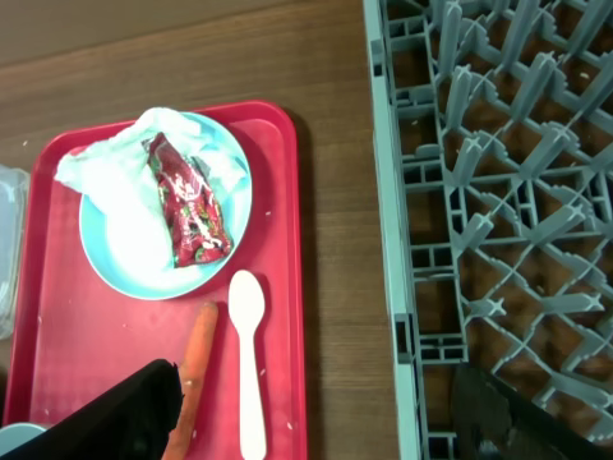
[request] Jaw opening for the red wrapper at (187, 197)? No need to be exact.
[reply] Roughly 2in.
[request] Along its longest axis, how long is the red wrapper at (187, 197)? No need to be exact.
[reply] around 4in
